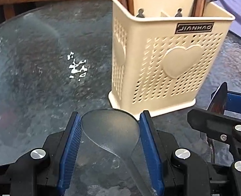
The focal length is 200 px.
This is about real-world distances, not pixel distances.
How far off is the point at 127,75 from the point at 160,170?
6.02 inches

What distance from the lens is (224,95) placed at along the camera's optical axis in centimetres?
16.7

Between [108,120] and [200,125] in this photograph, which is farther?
[200,125]

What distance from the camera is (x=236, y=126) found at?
117 millimetres

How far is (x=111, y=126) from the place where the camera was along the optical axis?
0.125m

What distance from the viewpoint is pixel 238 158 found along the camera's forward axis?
95 millimetres

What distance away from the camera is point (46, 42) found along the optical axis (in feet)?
1.323

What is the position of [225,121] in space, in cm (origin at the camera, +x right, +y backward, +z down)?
(7.4, -12.8, 1.9)

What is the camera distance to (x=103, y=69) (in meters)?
0.361

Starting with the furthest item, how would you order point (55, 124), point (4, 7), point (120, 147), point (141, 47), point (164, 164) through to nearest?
1. point (4, 7)
2. point (55, 124)
3. point (141, 47)
4. point (120, 147)
5. point (164, 164)

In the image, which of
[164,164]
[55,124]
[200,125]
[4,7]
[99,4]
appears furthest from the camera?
[4,7]

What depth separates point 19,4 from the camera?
0.713 metres

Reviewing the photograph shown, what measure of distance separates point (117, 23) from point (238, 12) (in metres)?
0.750

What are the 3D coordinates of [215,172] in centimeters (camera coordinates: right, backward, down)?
(4.1, -7.7, 3.4)

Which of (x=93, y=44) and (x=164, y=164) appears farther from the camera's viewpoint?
(x=93, y=44)

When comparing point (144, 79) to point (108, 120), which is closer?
point (108, 120)

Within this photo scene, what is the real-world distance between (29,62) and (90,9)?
0.953 ft

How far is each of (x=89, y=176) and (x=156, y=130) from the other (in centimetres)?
15.5

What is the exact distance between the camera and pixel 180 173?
0.076 m

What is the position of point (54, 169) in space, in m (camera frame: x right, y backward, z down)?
(-0.027, -0.077, 0.030)

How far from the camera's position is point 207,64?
0.820ft

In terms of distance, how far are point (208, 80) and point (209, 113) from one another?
0.842ft
